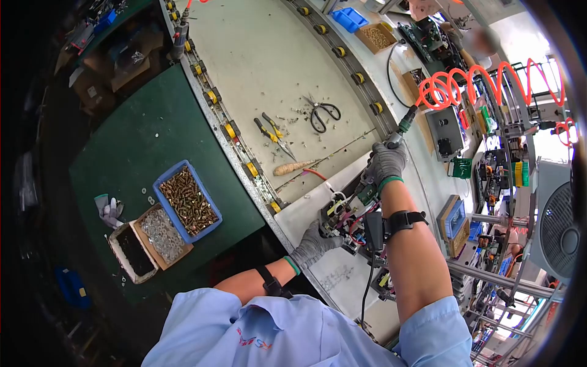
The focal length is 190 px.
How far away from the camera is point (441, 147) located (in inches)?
28.71

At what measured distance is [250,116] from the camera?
0.60 metres

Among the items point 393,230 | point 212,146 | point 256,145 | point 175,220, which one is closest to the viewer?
point 393,230

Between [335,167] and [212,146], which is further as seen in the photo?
[335,167]

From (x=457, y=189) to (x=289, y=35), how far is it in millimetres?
1196

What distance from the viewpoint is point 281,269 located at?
38.9cm

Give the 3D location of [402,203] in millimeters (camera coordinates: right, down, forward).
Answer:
(181, 35, 296)

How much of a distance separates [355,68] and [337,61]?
0.08 meters

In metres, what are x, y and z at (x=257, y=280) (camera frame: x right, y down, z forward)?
(-0.090, 0.203, 0.352)

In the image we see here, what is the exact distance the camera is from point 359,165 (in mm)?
630

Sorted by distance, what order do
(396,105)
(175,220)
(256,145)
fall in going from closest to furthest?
(175,220) < (256,145) < (396,105)

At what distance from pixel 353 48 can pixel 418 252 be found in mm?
775

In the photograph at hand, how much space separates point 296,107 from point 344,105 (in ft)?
0.67

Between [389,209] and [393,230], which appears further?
[389,209]

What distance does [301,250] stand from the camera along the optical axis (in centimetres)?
42.9

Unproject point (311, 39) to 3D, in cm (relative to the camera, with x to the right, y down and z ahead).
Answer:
(5.2, -64.8, 66.0)

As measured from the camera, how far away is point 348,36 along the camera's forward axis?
1.996 ft

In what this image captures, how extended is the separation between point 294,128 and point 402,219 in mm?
484

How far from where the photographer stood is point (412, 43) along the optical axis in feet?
2.30

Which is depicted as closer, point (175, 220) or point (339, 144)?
point (175, 220)

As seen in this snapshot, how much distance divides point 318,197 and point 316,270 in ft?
0.83

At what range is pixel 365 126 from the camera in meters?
0.72

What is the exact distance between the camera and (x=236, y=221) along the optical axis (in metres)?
0.51
